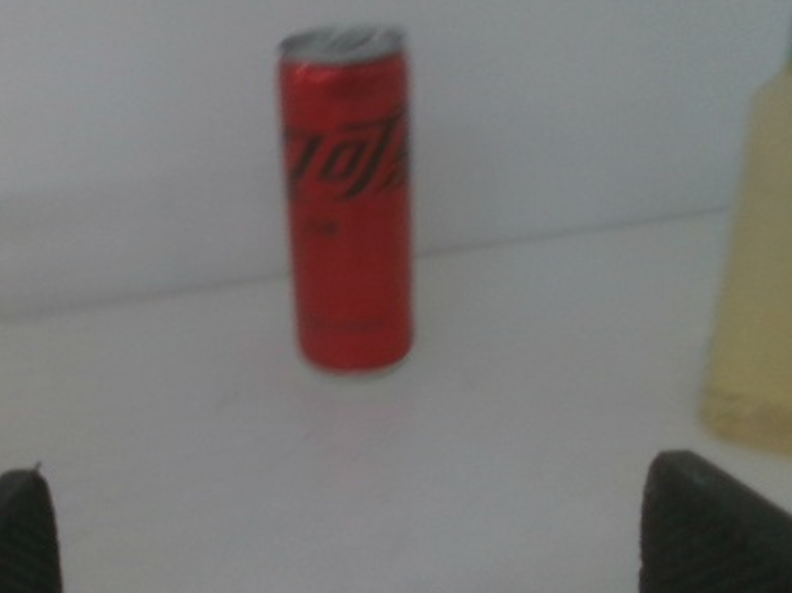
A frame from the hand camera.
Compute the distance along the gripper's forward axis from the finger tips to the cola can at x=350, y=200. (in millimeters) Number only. 277
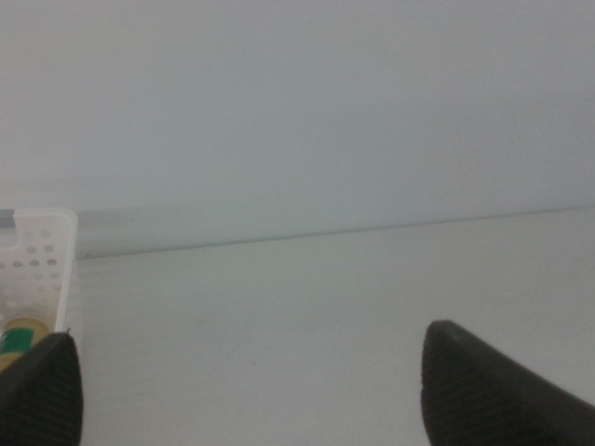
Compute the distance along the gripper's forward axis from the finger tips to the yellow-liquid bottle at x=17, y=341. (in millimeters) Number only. 332
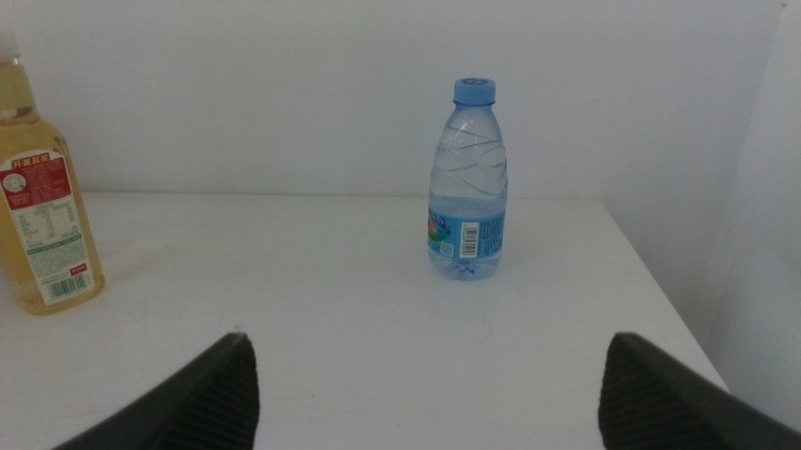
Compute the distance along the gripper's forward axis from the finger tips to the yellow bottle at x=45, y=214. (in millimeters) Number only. 284
